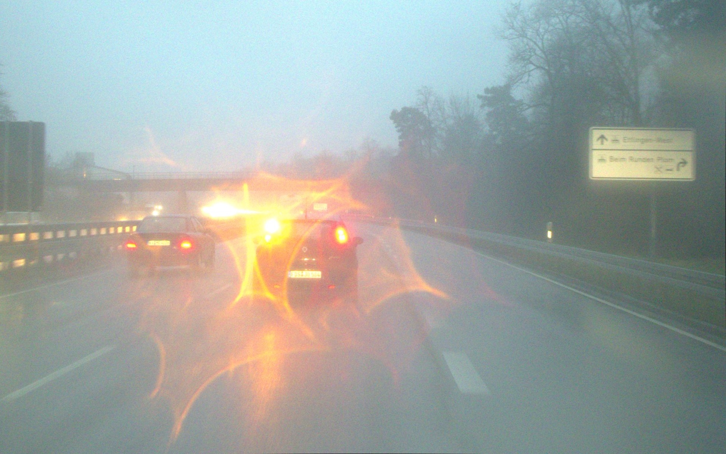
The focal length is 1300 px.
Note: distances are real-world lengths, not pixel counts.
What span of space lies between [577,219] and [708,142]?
492 cm

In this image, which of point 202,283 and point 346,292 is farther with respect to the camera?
point 202,283

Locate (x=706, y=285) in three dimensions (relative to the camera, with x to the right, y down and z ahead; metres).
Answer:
(11.39, 2.05, 42.71)

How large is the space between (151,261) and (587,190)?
19448 mm

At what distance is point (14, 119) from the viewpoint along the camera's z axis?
28734 mm

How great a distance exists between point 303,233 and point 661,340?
2622 centimetres

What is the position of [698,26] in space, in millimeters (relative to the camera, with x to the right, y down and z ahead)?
(11047, -6374, 42379)

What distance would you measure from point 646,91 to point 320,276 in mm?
26194

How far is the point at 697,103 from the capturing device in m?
42.7

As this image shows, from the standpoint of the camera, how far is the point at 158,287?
92.1 ft

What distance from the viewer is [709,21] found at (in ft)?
139

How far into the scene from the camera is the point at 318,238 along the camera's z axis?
19.1m

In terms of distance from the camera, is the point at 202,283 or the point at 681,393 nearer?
the point at 202,283

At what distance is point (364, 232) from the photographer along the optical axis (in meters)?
19.3

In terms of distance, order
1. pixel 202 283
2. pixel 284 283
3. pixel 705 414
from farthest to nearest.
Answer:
pixel 705 414
pixel 202 283
pixel 284 283

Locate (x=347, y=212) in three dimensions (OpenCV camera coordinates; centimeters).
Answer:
(-19, -15, 1906)

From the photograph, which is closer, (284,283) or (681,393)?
(284,283)

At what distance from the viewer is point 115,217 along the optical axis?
2808 cm

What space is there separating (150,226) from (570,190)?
19077 mm

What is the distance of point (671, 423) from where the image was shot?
4252 cm

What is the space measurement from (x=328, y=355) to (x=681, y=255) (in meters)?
26.3

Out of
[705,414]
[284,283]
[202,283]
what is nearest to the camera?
[284,283]

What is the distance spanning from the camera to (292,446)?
8.30m
